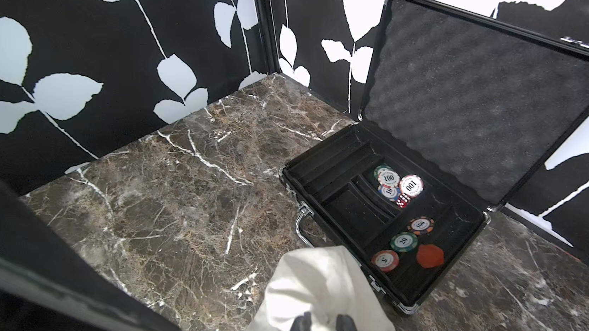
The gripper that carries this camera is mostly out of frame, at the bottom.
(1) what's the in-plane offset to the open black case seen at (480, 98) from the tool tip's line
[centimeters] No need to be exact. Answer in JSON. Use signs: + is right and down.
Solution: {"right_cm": 22, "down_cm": -5}
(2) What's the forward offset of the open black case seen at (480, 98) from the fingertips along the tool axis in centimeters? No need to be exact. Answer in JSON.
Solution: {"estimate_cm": 29}
